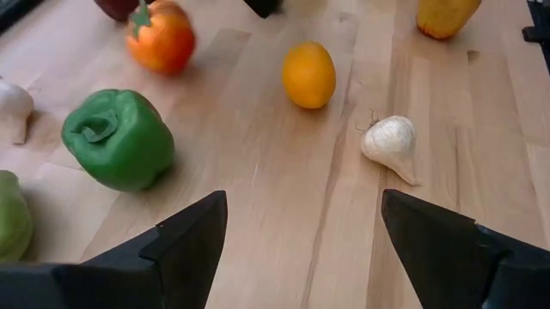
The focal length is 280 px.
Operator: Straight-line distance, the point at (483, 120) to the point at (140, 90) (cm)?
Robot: 38.9
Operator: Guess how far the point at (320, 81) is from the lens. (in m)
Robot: 0.274
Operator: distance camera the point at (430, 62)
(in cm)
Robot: 34.5
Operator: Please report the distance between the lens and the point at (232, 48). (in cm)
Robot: 36.7
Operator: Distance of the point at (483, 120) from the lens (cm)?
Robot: 29.7
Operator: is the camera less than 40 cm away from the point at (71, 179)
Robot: yes
